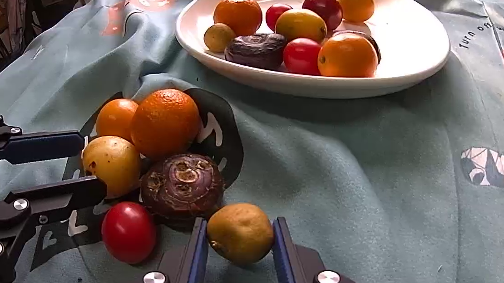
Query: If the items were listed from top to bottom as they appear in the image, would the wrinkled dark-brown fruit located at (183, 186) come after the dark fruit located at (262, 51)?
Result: Yes.
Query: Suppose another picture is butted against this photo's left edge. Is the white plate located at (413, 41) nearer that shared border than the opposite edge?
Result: No.
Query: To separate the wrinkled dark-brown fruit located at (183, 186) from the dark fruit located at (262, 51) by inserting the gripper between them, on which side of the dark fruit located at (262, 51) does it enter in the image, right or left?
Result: Left.
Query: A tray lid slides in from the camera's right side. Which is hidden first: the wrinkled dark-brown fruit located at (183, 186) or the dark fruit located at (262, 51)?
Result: The dark fruit.
